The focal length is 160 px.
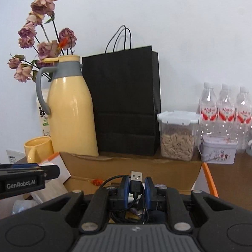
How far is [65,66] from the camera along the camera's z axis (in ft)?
1.271

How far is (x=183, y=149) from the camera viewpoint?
0.417 meters

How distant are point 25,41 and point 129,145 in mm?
570

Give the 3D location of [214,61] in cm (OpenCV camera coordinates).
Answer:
(29.5, -22.8, 44.3)

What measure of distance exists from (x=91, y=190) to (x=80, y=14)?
2.318 ft

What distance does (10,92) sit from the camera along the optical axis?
866 mm

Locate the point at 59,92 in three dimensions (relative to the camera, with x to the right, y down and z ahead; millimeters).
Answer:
(-175, -92, 385)

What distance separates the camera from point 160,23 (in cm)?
47.3

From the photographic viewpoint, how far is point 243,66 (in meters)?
0.404

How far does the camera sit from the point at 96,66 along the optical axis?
0.495 m

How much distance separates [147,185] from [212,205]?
0.048 m

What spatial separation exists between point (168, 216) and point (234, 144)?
16.44 inches

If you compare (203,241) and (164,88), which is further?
(164,88)

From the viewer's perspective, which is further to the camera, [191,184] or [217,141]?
[217,141]

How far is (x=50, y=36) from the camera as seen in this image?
64.4 centimetres

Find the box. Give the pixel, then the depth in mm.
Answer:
(136, 166), 307 mm

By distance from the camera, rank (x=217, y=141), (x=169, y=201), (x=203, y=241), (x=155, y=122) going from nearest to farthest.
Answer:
(x=203, y=241) < (x=169, y=201) < (x=217, y=141) < (x=155, y=122)

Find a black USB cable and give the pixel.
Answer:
(136, 182)

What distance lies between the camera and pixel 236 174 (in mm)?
323
